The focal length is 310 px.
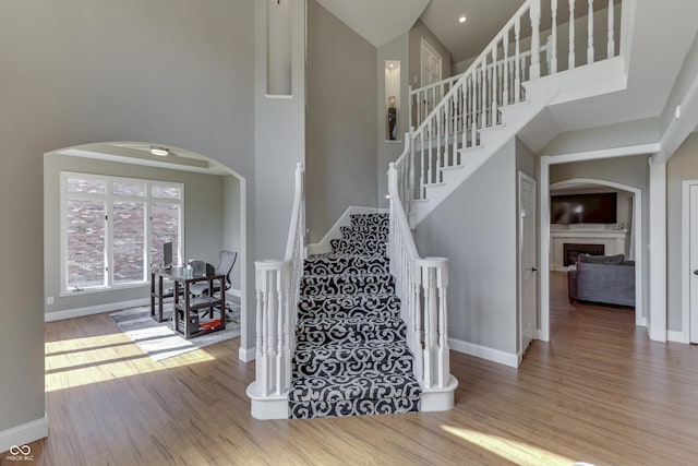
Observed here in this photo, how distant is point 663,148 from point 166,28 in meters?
5.29

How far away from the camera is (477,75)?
3.68 metres

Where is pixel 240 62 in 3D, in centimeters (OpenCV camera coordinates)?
(-123, -193, 354)

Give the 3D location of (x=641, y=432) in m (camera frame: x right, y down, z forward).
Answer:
(2.08, 1.42, 2.21)

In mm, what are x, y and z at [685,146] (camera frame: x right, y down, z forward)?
(4246, -1087, 3936)

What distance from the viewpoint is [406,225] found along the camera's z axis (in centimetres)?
299

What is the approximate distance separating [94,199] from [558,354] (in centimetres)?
758

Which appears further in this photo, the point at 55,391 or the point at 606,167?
the point at 606,167

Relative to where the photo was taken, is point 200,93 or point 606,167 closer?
point 200,93

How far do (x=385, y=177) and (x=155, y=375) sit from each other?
4122 millimetres

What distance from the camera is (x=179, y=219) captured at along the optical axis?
22.4 feet

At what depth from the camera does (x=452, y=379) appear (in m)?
2.64

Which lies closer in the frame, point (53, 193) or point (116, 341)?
point (116, 341)

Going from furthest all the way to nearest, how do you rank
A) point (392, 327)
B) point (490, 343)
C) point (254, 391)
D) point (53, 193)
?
point (53, 193) → point (490, 343) → point (392, 327) → point (254, 391)

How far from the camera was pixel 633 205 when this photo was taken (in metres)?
8.52

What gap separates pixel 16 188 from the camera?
213 centimetres

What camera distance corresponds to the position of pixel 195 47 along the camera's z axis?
3158mm

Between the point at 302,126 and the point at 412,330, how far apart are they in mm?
2649

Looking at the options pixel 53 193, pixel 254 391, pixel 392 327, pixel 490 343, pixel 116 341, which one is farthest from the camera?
pixel 53 193

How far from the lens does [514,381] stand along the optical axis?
3.01m

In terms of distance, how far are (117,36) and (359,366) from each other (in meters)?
3.45

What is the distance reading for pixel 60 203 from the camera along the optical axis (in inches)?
205

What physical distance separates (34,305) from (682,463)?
14.4ft
